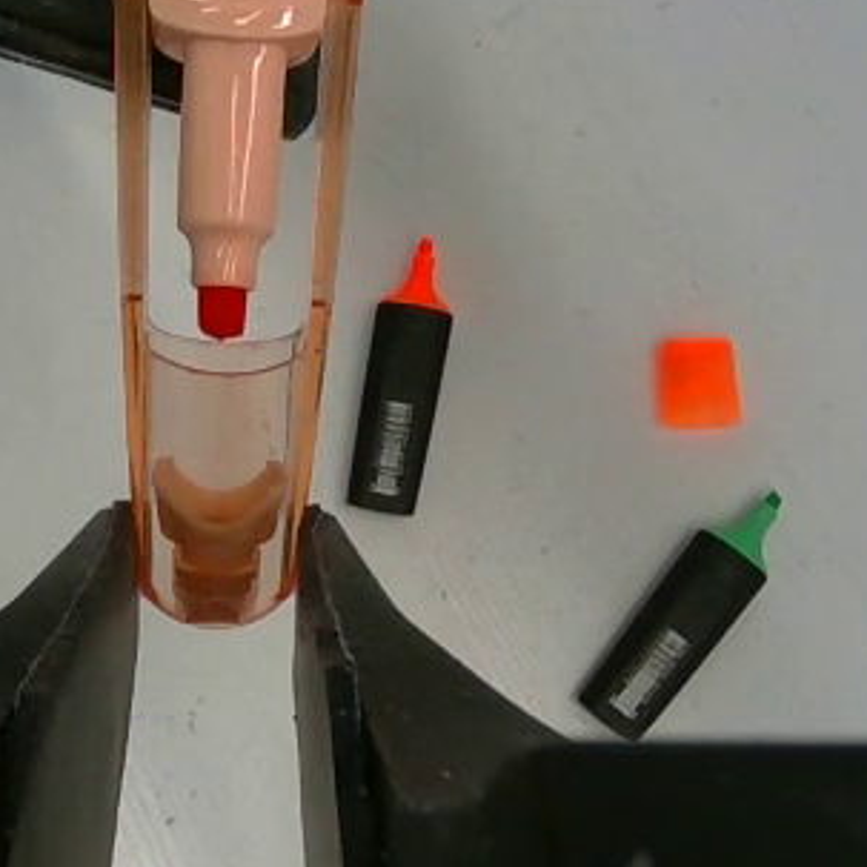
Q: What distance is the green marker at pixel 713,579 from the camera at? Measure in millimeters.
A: In this image, the depth of the green marker at pixel 713,579 is roughly 376 millimeters.
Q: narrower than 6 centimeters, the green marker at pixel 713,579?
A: yes
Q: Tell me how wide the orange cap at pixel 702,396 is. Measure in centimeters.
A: The orange cap at pixel 702,396 is approximately 2.6 centimeters in width.
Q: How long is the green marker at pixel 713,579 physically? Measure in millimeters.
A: The object referred to as the green marker at pixel 713,579 is roughly 98 millimeters long.
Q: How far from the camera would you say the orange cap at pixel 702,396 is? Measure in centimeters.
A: The camera is separated from the orange cap at pixel 702,396 by 39.3 centimeters.
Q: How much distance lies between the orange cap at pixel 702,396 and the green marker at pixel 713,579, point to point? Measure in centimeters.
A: The distance separating the orange cap at pixel 702,396 and the green marker at pixel 713,579 is roughly 6.4 centimeters.
